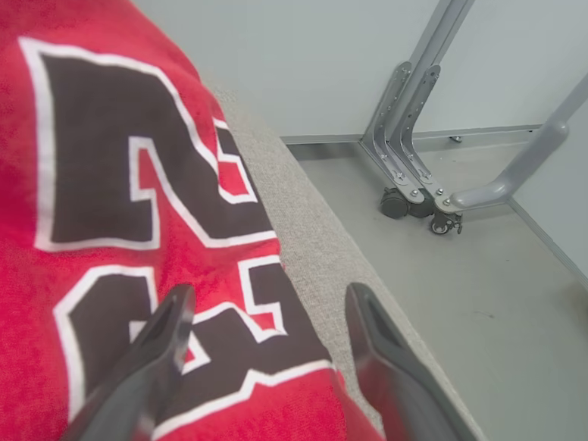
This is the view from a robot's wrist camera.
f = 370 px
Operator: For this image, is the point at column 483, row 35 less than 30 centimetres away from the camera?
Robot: No.
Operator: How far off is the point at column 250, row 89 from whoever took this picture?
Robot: Approx. 65.4 centimetres.
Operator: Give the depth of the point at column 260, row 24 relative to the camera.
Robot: Approx. 58.9 centimetres.
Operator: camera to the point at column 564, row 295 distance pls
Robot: Approx. 78.7 centimetres.
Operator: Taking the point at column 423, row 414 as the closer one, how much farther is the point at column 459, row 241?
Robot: Approx. 74.9 centimetres.
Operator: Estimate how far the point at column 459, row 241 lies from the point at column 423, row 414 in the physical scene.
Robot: Approx. 81.5 centimetres.
